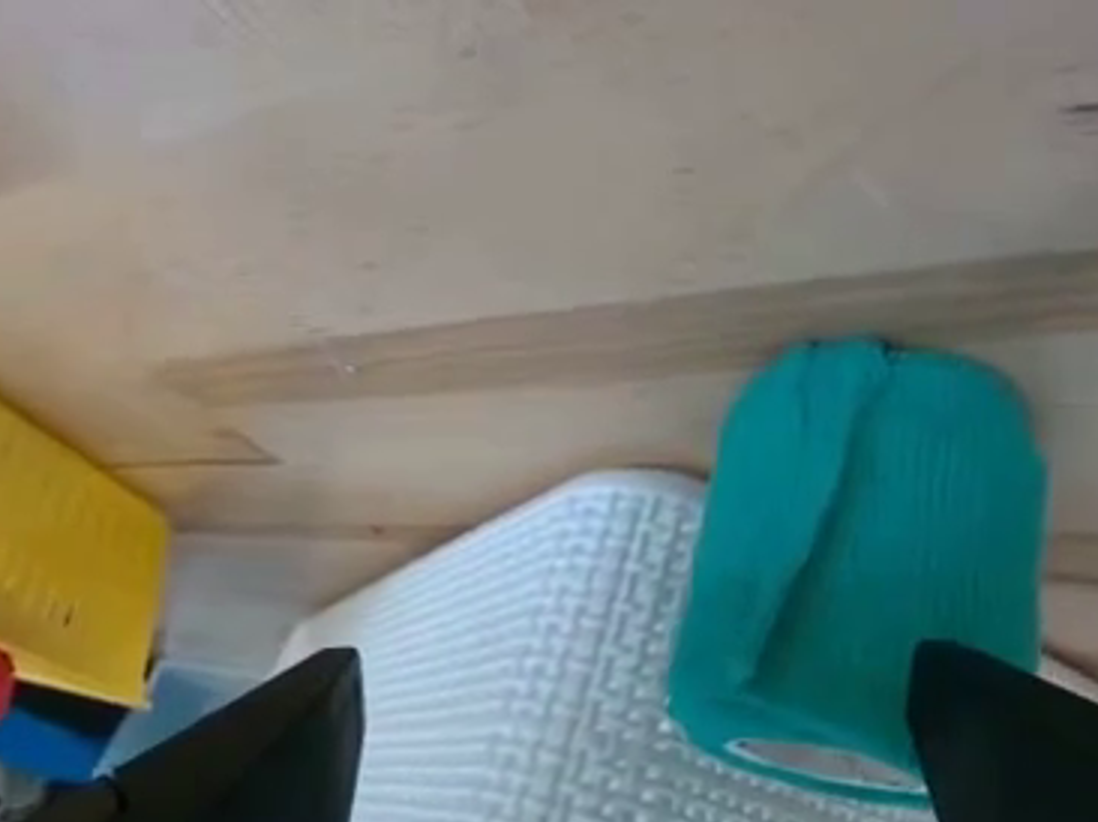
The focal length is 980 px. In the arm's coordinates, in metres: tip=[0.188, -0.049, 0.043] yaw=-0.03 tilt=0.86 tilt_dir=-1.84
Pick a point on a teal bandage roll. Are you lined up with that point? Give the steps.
Teal bandage roll: at (859, 556)
Going straight down, the gripper lands at: (760, 295)
Error right in the picture ≈ 0.020 m
Error up in the picture ≈ -0.007 m
Picture right, in the arm's axes = (cos(yaw), sin(yaw)) = (cos(-0.03), sin(-0.03)) = (1.000, -0.030)
Picture up, in the arm's axes = (-sin(yaw), cos(yaw)) = (0.030, 1.000)
Move = error right · picture right + error up · picture up = 0.020 · (1.000, -0.030) + (-0.007) · (0.030, 1.000) = (0.020, -0.008) m
Goal = tip + move = (0.188, -0.049) + (0.020, -0.008) = (0.208, -0.057) m
Length of the move = √(0.020² + (-0.008)²) = 0.022 m
Lined up (within 0.02 m)? 0.022 ≥ 0.02, so no
